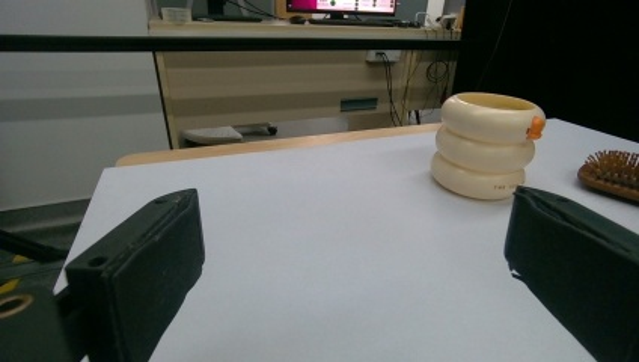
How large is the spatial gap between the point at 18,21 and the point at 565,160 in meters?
1.541

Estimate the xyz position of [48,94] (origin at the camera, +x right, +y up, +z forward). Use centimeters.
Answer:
(-97.7, 31.3, 116.8)

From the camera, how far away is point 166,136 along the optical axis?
4.476 feet

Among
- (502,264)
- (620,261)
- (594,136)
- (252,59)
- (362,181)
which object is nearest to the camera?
(620,261)

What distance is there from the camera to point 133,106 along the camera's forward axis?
1274 millimetres

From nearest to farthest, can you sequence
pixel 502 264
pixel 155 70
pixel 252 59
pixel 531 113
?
pixel 502 264
pixel 531 113
pixel 155 70
pixel 252 59

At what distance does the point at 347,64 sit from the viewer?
1534 mm

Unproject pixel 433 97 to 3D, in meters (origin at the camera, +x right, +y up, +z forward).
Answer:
(0.623, 0.462, 1.799)

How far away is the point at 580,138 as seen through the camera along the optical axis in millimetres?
564

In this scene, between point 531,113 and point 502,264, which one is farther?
point 531,113

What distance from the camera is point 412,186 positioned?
0.385 meters

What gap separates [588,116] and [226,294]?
1584mm

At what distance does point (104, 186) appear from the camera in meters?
0.354

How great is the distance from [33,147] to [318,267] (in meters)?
1.461

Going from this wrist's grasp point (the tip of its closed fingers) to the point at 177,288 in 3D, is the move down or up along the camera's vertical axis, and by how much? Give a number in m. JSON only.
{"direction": "down", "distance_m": 0.018}

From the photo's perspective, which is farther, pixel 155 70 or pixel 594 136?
pixel 155 70

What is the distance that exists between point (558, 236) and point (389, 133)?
0.540 meters

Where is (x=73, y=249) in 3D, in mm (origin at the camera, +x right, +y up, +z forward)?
(-199, -55, 261)

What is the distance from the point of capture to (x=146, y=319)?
0.065m

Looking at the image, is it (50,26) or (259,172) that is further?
(50,26)

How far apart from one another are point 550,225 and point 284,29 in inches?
56.96

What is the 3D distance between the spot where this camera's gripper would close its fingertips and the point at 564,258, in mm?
62

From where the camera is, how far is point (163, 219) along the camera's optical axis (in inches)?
2.92

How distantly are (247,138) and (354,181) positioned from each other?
1831 millimetres

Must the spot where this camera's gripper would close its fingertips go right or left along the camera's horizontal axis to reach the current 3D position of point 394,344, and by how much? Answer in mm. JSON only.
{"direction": "right", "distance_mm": 35}

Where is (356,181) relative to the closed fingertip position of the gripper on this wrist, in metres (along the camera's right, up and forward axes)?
(0.033, 0.007, 0.276)

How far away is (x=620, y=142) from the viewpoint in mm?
548
